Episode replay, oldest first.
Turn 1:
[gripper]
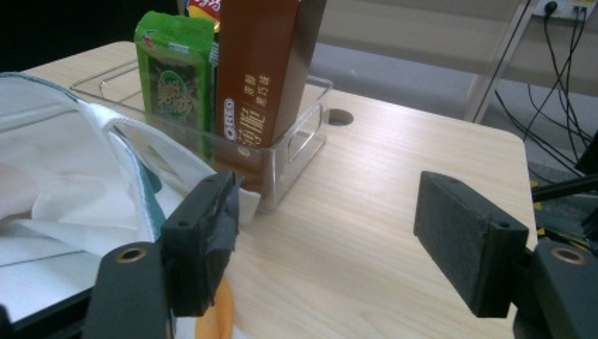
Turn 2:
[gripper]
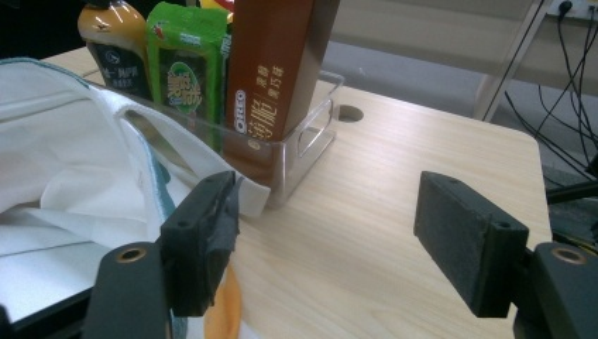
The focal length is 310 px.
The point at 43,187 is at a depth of twenty-seven centimetres.
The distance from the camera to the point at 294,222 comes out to twenty-nine centimetres.
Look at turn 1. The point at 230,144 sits twenty-seven centimetres from the camera.
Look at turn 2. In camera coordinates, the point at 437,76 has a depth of two hundred nine centimetres.
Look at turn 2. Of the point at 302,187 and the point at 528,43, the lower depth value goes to the point at 302,187.
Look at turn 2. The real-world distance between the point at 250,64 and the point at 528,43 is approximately one hundred forty-seven centimetres.
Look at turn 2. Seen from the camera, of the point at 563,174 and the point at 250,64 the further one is the point at 563,174.
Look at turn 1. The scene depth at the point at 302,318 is twenty-three centimetres.
